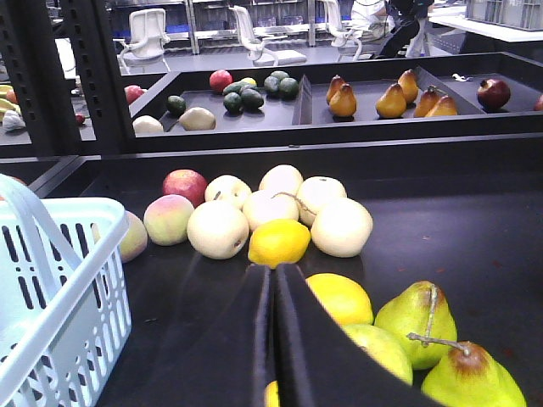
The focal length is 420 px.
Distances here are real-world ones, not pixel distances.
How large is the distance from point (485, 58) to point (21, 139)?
1.51 metres

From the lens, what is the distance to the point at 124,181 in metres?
0.82

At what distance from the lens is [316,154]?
783 millimetres

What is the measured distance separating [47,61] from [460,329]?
822 mm

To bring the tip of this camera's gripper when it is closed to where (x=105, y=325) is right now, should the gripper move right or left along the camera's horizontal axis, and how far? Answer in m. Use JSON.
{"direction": "left", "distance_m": 0.155}

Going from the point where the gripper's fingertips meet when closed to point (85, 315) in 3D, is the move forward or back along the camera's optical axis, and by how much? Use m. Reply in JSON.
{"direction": "forward", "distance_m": 0.239}

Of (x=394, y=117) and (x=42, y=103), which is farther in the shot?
(x=394, y=117)

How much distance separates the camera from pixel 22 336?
0.49m

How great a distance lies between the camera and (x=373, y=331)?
1.213 ft

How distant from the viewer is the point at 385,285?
1.726ft

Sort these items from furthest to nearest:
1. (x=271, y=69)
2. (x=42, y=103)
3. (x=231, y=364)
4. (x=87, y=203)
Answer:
(x=271, y=69) > (x=42, y=103) > (x=87, y=203) > (x=231, y=364)

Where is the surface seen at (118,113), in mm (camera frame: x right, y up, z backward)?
(-292, 153, -824)

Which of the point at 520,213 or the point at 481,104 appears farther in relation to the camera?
the point at 481,104

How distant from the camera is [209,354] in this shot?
2.88 inches

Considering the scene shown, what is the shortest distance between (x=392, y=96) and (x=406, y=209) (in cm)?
50.5

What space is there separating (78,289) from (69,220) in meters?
0.15

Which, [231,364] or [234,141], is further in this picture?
[234,141]

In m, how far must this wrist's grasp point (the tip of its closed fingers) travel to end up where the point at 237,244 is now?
0.47

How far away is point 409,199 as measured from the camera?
0.72 metres

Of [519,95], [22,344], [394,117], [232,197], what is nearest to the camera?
[22,344]

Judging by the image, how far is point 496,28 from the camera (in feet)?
6.94

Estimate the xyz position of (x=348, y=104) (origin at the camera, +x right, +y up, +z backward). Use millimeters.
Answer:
(214, 233, -1129)

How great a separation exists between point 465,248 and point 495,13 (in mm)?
2108

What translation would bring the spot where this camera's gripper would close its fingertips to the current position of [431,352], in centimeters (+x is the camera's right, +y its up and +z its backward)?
(14.7, -11.6, -26.3)

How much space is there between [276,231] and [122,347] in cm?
22.3

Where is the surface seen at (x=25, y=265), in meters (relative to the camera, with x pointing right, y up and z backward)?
(-0.273, -0.084, -0.480)

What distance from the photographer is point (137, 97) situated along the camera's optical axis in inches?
52.30
